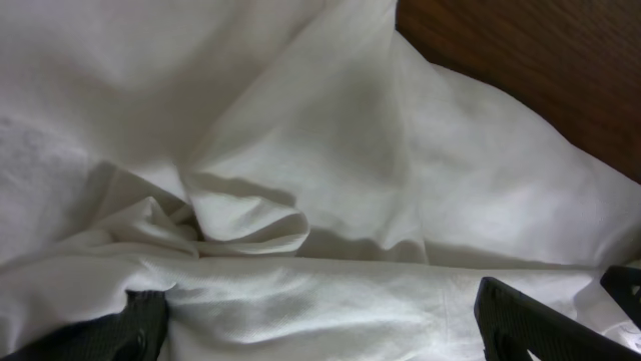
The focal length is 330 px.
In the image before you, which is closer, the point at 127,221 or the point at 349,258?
the point at 127,221

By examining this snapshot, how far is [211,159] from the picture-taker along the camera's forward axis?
96 mm

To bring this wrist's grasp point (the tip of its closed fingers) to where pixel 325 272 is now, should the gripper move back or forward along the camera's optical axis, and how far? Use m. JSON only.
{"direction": "forward", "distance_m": 0.022}

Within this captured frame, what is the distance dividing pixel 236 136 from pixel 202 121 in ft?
0.04

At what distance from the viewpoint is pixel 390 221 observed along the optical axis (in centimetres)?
13.1

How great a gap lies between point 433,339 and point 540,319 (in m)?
0.10

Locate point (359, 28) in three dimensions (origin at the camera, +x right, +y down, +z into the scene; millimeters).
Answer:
(12, -49, 104)

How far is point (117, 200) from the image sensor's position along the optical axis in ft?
0.30

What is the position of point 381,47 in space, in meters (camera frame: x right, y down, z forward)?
(0.020, -0.045, 0.110)

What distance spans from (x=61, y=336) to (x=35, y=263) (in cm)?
2.7

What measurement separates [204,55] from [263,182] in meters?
0.04

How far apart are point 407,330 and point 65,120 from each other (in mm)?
148

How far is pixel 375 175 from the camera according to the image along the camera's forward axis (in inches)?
4.81

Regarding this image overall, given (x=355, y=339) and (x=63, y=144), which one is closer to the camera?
(x=63, y=144)

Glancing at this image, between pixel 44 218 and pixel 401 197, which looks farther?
pixel 401 197

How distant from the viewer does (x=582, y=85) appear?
0.513ft

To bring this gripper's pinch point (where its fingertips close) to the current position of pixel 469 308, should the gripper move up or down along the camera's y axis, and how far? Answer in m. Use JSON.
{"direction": "down", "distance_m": 0.029}

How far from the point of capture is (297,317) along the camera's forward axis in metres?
0.11

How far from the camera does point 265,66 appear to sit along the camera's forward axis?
0.10 meters

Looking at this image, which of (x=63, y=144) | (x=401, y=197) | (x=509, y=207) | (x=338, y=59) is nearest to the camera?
(x=63, y=144)

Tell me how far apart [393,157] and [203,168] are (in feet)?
0.22

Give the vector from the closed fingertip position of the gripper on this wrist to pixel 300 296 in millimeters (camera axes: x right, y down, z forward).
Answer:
(-6, 6, 18)

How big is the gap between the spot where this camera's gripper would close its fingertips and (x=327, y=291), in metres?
0.02

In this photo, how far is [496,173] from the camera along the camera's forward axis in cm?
15.3

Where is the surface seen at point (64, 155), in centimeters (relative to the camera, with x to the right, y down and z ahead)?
(-6.7, -0.7, 8.4)

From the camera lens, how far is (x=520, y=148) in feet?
0.50

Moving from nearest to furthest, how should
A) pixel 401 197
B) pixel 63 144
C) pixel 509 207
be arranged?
pixel 63 144
pixel 401 197
pixel 509 207
